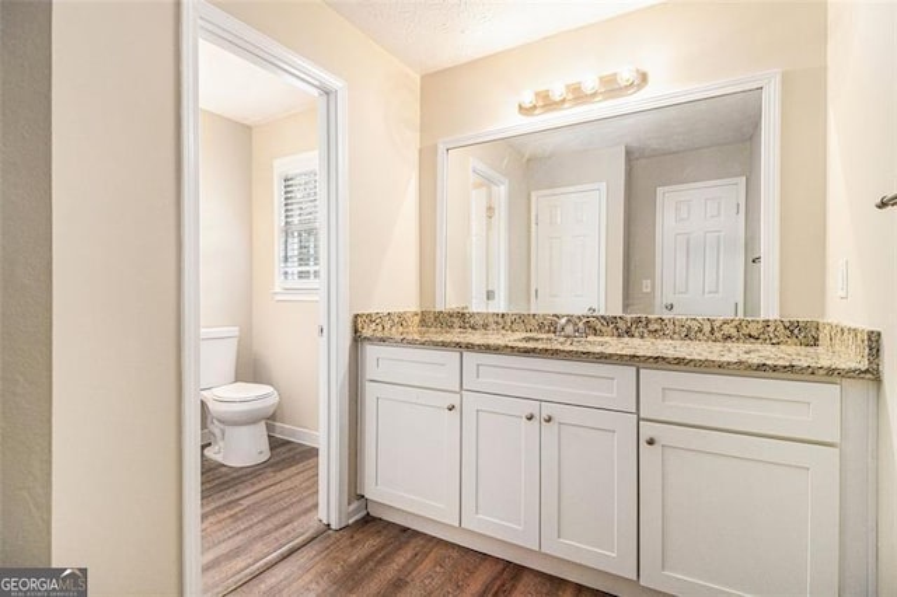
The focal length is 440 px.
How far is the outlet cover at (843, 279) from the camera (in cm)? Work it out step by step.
Opposite edges: (843, 259), (843, 298)
Actual span: about 13.2 cm
Span in pixels = 298 - 259 = 39 px
Distance from the camera = focal length * actual span / span in pixels = 440 * 13.2 / 39 = 148.9 cm
